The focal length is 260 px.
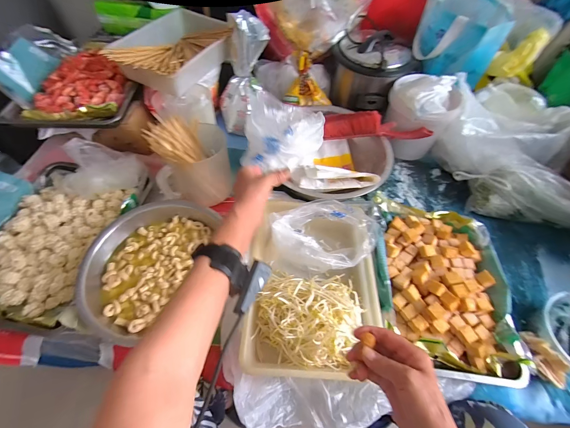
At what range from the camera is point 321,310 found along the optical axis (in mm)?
502

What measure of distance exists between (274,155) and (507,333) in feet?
1.96

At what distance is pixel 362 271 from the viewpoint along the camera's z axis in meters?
0.60

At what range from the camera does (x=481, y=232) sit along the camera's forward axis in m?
0.66

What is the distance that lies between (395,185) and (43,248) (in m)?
0.94

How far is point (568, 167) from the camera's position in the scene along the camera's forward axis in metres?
0.75

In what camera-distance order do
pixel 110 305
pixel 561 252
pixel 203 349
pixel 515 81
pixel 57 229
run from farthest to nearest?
1. pixel 515 81
2. pixel 561 252
3. pixel 57 229
4. pixel 110 305
5. pixel 203 349

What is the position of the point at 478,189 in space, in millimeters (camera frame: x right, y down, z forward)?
(557, -70, 759)

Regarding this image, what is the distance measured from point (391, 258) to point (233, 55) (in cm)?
73.9

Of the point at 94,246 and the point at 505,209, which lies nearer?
the point at 94,246

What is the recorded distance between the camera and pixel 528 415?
521 millimetres

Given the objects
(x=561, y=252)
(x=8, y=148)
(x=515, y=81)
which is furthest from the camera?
(x=8, y=148)

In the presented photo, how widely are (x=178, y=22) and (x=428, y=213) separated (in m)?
0.95

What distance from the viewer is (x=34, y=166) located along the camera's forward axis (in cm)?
76.6

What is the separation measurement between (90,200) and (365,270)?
712mm

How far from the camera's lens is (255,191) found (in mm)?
383

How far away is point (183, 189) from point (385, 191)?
23.31 inches

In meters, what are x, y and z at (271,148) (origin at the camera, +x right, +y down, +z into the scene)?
(-0.027, -0.137, 0.550)

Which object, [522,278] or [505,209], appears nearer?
[522,278]

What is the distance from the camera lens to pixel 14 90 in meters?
0.72

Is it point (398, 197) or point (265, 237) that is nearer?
point (265, 237)

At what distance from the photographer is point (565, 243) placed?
71.2 cm

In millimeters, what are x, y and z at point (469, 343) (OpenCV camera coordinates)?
(375, 262, 535)
